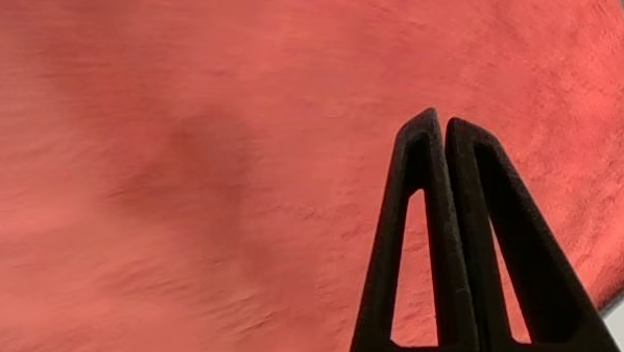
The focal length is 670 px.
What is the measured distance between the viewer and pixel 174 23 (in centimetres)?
15.9

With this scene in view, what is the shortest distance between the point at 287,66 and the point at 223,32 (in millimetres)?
18

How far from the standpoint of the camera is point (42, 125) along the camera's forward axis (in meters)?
0.157

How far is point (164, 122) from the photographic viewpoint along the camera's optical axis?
16.5cm

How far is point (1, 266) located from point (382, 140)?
3.80 inches

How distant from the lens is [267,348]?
19.0cm

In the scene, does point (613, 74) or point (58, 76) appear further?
point (613, 74)

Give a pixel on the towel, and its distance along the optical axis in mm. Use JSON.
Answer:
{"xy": [146, 131], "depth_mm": 164}

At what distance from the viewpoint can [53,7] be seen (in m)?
0.150

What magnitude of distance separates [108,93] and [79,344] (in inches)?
2.47

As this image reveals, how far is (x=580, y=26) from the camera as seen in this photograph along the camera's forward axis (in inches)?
7.71

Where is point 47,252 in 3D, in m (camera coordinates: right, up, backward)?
(-0.060, -0.018, -0.165)

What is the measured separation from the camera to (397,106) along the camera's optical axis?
183 millimetres

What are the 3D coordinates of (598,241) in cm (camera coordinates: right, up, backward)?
(9.7, -2.2, -21.6)

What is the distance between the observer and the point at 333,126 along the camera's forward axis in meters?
0.179
